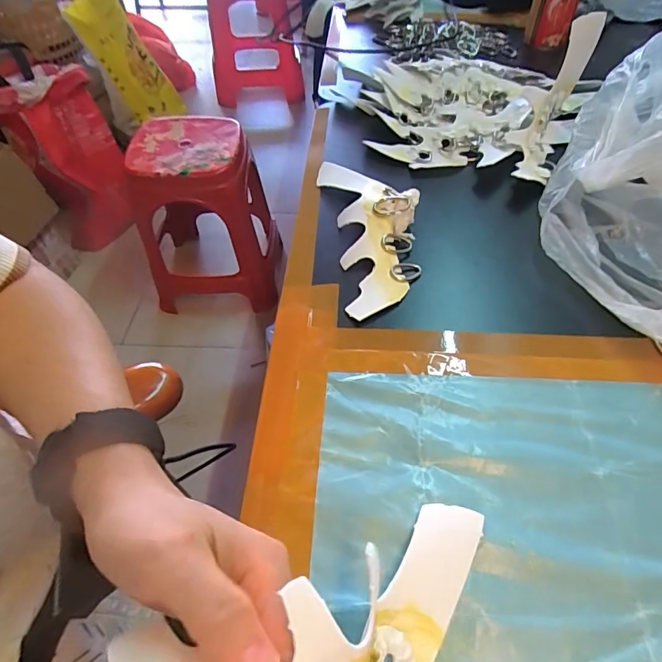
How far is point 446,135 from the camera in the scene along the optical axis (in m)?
0.499

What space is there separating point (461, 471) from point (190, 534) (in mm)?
173

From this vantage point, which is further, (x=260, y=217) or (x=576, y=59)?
(x=260, y=217)

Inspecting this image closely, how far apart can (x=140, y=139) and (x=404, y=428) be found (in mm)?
1062

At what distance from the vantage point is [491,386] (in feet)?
1.038

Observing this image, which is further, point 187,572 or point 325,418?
point 325,418

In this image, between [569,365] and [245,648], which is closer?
[245,648]

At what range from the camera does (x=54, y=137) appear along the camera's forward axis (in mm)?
1313

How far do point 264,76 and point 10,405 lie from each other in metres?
1.907

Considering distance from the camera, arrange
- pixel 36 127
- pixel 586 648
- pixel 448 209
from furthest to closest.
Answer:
1. pixel 36 127
2. pixel 448 209
3. pixel 586 648

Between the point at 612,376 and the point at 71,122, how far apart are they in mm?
1477

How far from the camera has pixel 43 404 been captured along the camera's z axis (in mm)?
264

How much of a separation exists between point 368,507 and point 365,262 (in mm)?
209

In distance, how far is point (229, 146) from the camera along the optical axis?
3.519 ft

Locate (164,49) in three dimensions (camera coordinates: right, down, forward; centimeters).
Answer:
(-69.7, -120.0, 199.9)

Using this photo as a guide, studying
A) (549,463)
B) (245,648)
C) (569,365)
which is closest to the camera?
(245,648)

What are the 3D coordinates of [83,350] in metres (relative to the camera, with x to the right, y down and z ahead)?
(-0.146, 0.012, 0.282)

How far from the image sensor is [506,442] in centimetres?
29.0

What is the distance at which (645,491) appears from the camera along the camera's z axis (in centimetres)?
26.5

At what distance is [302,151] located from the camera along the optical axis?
69.08 inches

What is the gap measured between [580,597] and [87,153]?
1.550 meters

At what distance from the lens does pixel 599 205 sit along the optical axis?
41.7 cm

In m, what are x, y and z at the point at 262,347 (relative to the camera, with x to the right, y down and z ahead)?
(-0.178, 0.047, 1.239)
